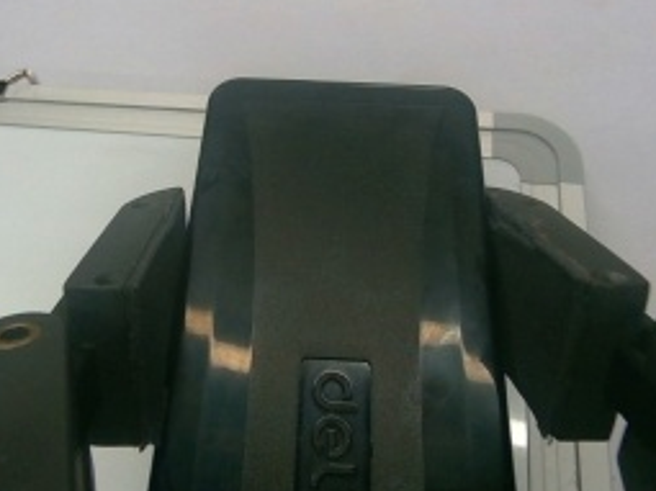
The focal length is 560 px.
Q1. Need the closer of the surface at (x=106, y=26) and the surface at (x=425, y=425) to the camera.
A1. surface at (x=425, y=425)

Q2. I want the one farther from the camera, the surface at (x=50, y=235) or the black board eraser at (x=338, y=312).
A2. surface at (x=50, y=235)

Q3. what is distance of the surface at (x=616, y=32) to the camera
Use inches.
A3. 8.5

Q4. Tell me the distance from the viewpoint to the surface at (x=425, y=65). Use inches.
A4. 8.3

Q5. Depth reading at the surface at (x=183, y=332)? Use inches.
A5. 3.1

